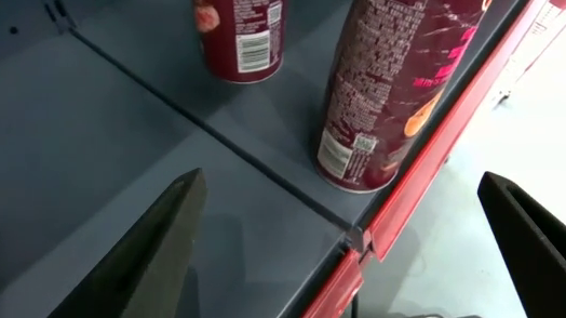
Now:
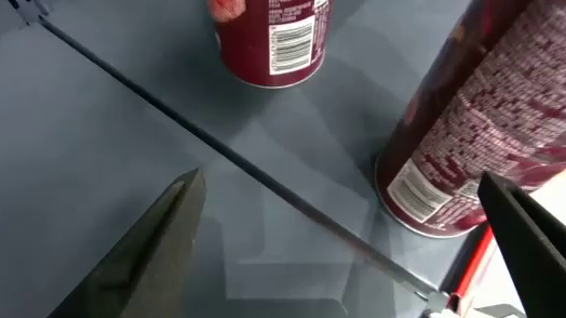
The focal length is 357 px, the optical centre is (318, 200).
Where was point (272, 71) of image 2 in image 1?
[240, 70]
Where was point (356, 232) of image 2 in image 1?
[295, 186]
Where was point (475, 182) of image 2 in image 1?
[361, 135]
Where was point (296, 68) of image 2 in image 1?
[258, 69]
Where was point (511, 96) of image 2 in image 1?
[357, 70]
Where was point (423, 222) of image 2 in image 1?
[342, 178]
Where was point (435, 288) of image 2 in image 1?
[352, 224]
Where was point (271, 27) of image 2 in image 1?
[238, 36]
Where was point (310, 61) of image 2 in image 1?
[269, 64]
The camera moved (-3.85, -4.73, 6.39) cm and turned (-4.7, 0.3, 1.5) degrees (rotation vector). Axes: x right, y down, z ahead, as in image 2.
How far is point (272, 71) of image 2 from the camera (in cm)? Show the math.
Same point in image 1: (240, 70)
Lens distortion: small
Corrected for the turn = (240, 70) rotated by (4.7, -0.3, -1.5) degrees = (231, 38)
Disparity in x = 231 - 272 = -41 px
Pixels from centre = 231 - 318 = -87 px
Depth = (focal length * move right - pixels from centre * move ahead) / disparity = (357 * (-3.85) - (-87) * 6.39) / (-41) = (-1374.45 - (-555.93)) / (-41) = -818.52 / (-41) = 20.0 cm
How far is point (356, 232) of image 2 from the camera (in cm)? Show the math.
Same point in image 1: (295, 186)
Lens distortion: small
Corrected for the turn = (295, 186) rotated by (4.7, -0.3, -1.5) degrees = (292, 157)
Disparity in y = 157 - 232 = -75 px
Pixels from centre = 157 - 200 = -43 px
Depth = (focal length * move down - pixels from centre * move ahead) / disparity = (357 * (-4.73) - (-43) * 6.39) / (-75) = (-1688.61 - (-274.77)) / (-75) = -1413.84 / (-75) = 18.9 cm
